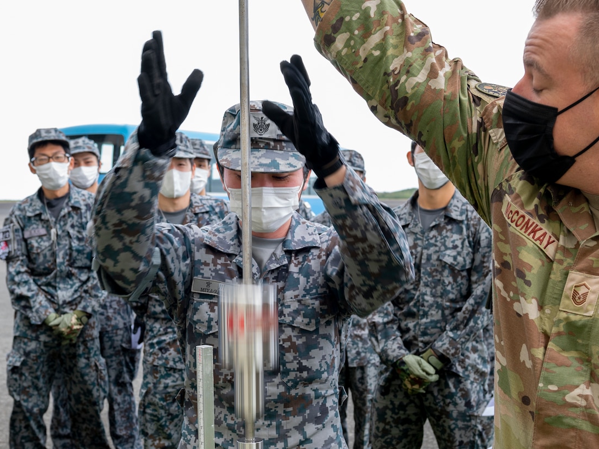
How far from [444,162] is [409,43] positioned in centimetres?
31

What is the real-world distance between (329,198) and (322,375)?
669 mm

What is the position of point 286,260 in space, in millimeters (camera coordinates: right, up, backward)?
(-45, -120, -2435)

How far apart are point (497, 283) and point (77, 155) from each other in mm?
5364

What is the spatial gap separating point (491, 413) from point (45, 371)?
2831 millimetres

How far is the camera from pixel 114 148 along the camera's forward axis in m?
13.7

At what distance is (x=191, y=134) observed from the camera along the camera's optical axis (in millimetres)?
13511

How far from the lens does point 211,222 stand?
557cm

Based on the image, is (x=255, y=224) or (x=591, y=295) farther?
(x=255, y=224)

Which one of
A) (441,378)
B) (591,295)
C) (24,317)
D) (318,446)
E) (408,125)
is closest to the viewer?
(591,295)

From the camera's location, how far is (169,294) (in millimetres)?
2404

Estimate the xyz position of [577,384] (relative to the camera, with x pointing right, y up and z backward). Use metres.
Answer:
(0.55, -0.32, -1.49)

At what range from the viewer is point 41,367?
477 cm

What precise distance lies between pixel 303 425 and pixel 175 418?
2157 millimetres

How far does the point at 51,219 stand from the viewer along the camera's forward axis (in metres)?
5.04

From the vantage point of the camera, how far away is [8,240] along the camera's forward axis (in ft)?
16.6

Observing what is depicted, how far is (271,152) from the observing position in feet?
7.83

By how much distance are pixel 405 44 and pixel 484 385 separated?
102 inches

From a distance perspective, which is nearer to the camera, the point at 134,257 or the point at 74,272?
the point at 134,257

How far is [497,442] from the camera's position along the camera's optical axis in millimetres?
1738

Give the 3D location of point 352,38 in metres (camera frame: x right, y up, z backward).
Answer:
(0.13, 0.45, -1.82)

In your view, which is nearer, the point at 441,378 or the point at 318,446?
the point at 318,446

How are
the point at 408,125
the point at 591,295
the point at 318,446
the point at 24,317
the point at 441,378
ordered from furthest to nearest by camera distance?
the point at 24,317, the point at 441,378, the point at 318,446, the point at 408,125, the point at 591,295
